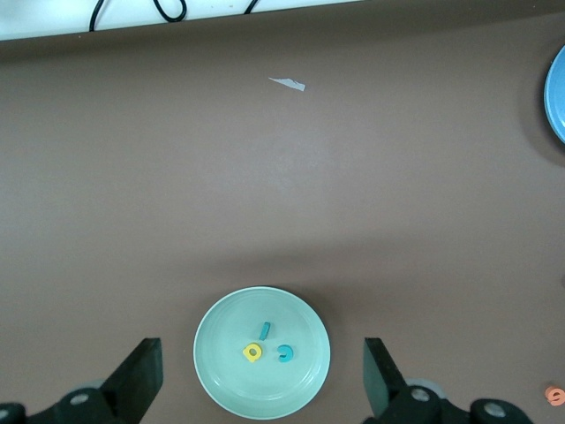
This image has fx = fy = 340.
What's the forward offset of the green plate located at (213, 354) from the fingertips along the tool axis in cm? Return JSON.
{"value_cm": 33.2}
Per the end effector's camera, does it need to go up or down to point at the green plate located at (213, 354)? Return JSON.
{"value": "down"}
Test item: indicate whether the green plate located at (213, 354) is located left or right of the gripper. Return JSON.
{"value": "left"}
